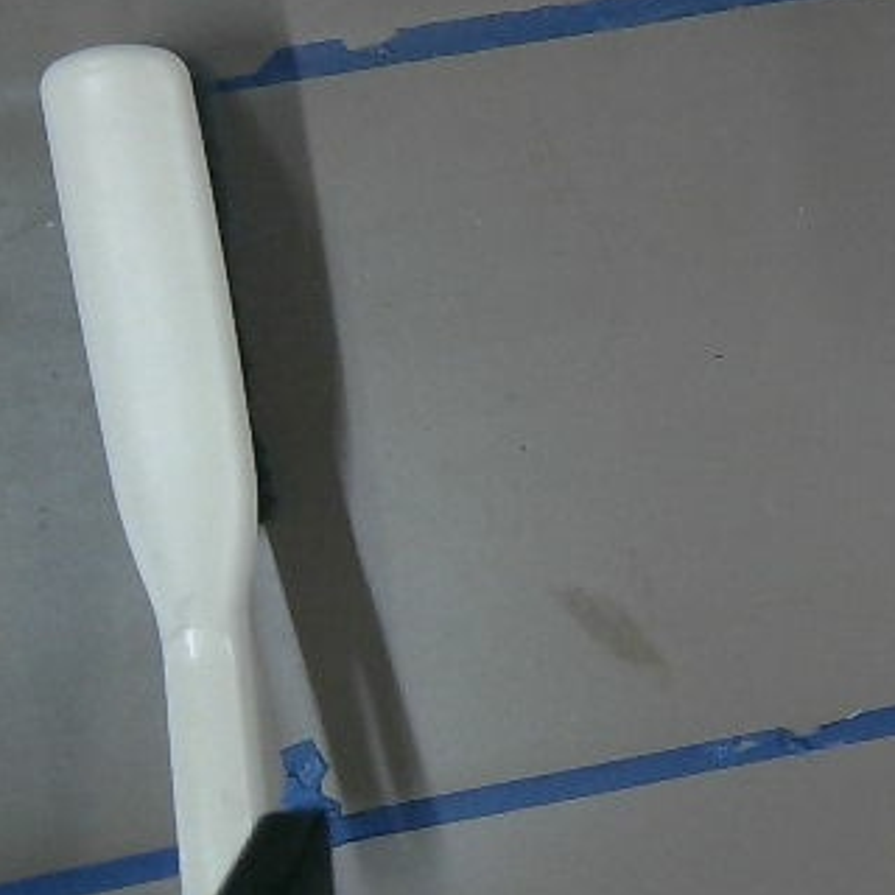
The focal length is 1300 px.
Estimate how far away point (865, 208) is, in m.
0.410
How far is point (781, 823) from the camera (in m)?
0.432
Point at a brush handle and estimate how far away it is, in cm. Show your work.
Pixel: (121, 118)
Endpoints: (116, 493), (251, 470)
Span in pixels = sqrt((251 - 116)**2 + (493 - 470)**2) = 137 px
True span ~ 3.7 cm
Depth = focal length * true span / span in pixels = 1300 * 3.7 / 137 = 35.1 cm
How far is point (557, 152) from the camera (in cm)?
40.1
